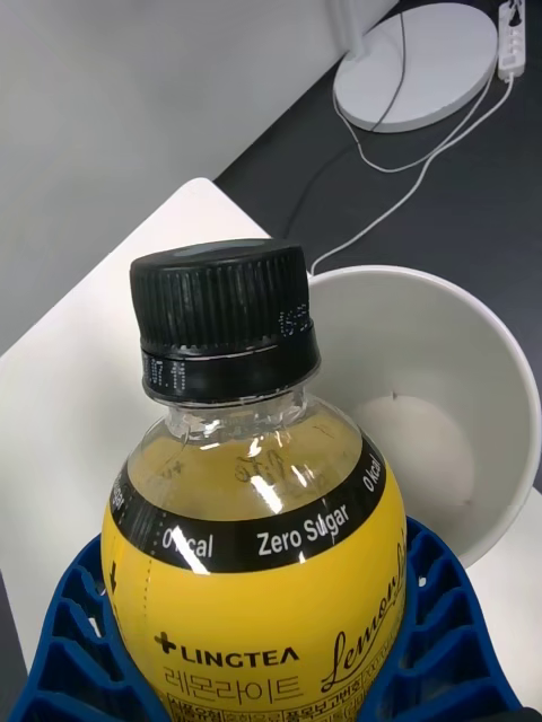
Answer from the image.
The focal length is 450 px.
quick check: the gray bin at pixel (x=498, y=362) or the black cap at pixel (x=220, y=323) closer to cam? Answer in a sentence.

In the depth comparison of the gray bin at pixel (x=498, y=362) and the black cap at pixel (x=220, y=323), the closer one is the black cap.

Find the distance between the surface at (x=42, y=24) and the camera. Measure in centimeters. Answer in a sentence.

Along the camera's viewing axis, the surface at (x=42, y=24) is 115.8 cm out.

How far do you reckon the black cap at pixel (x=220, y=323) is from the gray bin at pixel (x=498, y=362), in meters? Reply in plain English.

Straight-line distance, the black cap at pixel (x=220, y=323) to the gray bin at pixel (x=498, y=362): 0.242 m.

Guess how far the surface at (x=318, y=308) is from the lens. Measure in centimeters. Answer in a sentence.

The surface at (x=318, y=308) is at a depth of 34.5 cm.

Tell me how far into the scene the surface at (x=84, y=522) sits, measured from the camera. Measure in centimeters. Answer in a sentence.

The surface at (x=84, y=522) appears at a camera distance of 59.8 cm.

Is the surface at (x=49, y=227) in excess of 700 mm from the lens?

yep

